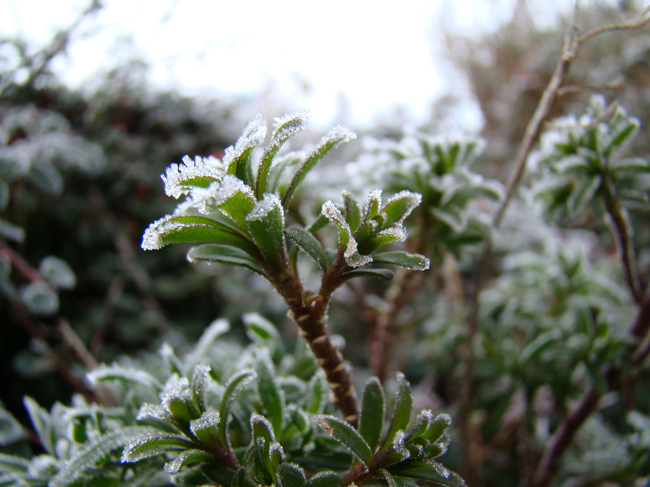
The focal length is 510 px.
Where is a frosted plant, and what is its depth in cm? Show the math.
Position in the image: (275, 246)
Endpoints: (187, 158), (389, 278)
Size in the image = √((389 − 187)² + (278 − 158)²) = 235 px
Physical size ≈ 4.9 cm
Distance = focal length × physical size ÷ size in the image = 510 × 4.9 ÷ 235 = 10.6 cm
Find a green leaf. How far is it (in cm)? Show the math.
Position in the image: (192, 233)
Endpoints: (145, 230), (254, 246)
Size in the image = √((254 − 145)² + (246 − 230)²) = 110 px
Physical size ≈ 2.2 cm
Distance = focal length × physical size ÷ size in the image = 510 × 2.2 ÷ 110 = 10.2 cm
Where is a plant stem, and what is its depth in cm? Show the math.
Position in the image: (321, 336)
Endpoints: (290, 272), (352, 425)
Size in the image = √((352 − 290)² + (425 − 272)²) = 165 px
Physical size ≈ 3.7 cm
Distance = focal length × physical size ÷ size in the image = 510 × 3.7 ÷ 165 = 11.4 cm
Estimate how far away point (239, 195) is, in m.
0.10
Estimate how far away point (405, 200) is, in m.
0.11
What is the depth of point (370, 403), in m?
0.12
